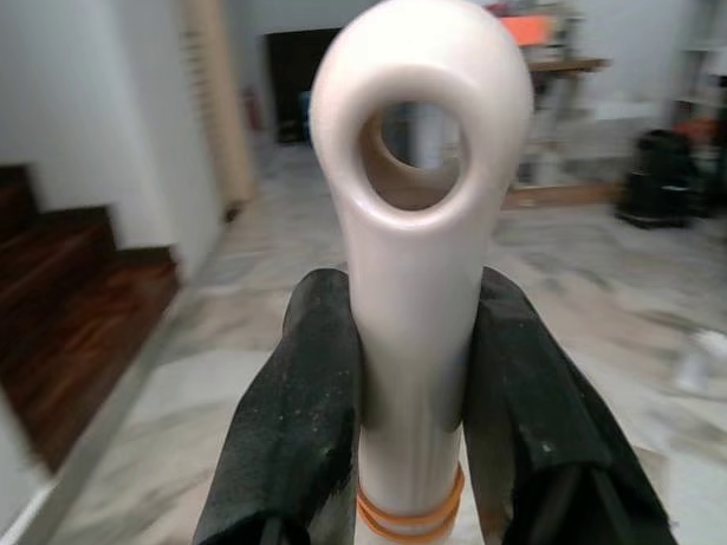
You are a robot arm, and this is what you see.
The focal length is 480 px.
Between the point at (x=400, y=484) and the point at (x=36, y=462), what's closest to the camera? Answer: the point at (x=400, y=484)
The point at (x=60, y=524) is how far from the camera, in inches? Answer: 37.3 inches
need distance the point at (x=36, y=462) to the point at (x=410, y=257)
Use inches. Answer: 43.3 inches
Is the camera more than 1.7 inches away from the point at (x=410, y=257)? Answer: yes
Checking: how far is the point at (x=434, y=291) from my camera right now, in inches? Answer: 2.6 inches
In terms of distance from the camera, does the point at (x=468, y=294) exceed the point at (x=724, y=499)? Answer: no
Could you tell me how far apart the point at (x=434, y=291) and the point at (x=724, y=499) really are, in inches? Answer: 44.1 inches
